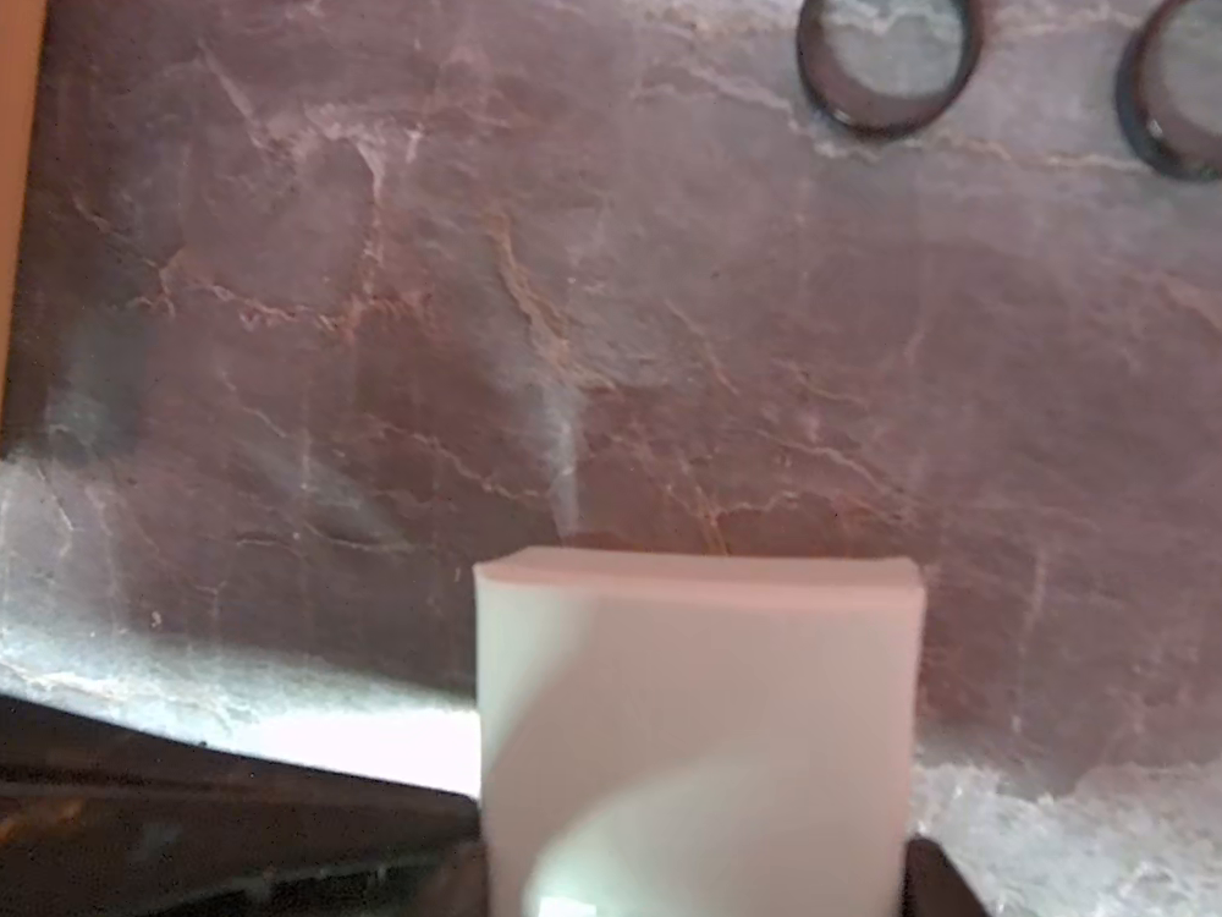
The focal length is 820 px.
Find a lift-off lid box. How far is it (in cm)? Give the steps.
Location: (700, 680)
Edge pixels: (487, 859), (903, 873)
Apparent span = √((903 − 487)² + (873 − 859)²) = 416 px
Real span ≈ 4.6 cm
Depth = focal length × real span / apparent span = 820 × 4.6 / 416 = 9.1 cm
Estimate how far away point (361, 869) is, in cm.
8.6
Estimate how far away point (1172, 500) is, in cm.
11.4
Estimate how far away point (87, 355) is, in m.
0.134
